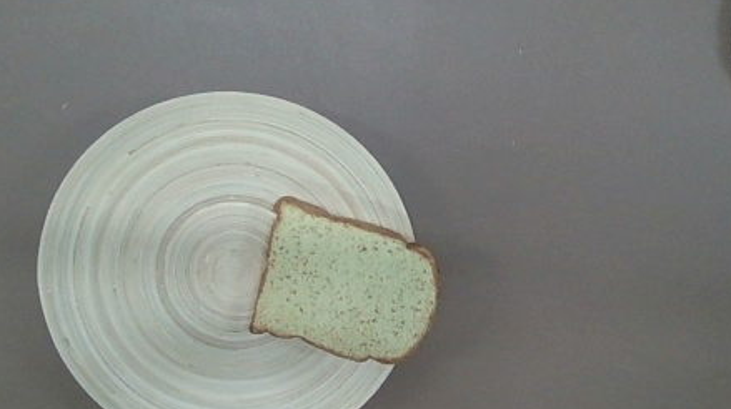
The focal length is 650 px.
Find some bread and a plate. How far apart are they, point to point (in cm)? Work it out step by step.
Bread: pixel (350, 285), depth ~ 51.5 cm
Plate: pixel (155, 330), depth ~ 54.1 cm
Gap in the image plane ~ 16.8 cm
Depth gap = 54.1 - 51.5 = 2.6 cm
Straight-line distance = sqrt(gap in the image plane**2 + depth gap**2) = sqrt(16.8**2 + 2.6**2) = 17.0 cm
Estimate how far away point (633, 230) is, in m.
0.573
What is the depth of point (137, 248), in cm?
52.7
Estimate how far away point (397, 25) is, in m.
0.523
